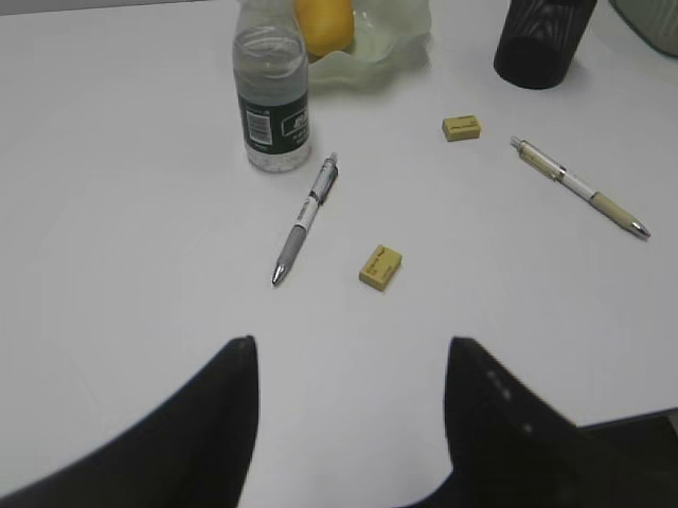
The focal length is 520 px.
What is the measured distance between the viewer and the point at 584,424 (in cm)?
34.3

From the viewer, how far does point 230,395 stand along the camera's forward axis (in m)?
0.095

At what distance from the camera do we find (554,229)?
0.442 metres

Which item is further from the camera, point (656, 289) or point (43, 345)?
point (656, 289)

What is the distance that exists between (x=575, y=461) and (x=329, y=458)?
0.280m

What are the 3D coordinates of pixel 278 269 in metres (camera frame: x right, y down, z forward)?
(-0.047, 0.027, 0.402)

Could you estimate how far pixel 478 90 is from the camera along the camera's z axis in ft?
1.819

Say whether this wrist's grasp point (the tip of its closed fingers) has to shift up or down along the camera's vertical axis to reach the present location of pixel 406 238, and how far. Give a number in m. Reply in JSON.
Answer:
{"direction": "up", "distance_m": 0.028}

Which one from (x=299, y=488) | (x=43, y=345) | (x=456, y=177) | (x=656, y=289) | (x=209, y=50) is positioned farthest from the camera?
(x=209, y=50)

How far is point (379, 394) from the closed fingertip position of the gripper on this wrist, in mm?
244

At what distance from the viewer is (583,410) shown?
348 mm

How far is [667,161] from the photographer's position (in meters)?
0.495

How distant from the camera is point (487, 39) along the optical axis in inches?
24.15

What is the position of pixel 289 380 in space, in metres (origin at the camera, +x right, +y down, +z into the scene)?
(-0.034, 0.100, 0.355)

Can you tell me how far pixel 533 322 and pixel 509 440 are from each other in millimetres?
331

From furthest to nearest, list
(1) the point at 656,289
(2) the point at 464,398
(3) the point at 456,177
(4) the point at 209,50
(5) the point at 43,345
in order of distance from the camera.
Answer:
(4) the point at 209,50 → (3) the point at 456,177 → (1) the point at 656,289 → (5) the point at 43,345 → (2) the point at 464,398

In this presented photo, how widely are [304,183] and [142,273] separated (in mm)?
156

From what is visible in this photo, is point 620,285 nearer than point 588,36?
Yes

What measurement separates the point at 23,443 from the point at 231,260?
178 millimetres

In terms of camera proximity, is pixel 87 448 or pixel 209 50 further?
pixel 209 50

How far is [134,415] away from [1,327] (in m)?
0.125

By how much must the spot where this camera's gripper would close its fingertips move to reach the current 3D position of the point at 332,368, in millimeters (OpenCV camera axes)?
(-7, 62, 241)

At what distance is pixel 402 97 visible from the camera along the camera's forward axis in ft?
1.785

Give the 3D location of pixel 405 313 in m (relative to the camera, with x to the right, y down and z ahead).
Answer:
(0.049, 0.060, 0.389)

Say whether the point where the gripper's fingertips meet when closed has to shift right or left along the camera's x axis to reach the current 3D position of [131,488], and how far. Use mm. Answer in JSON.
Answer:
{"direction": "left", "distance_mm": 27}

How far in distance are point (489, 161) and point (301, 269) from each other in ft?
0.693

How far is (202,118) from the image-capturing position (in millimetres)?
518
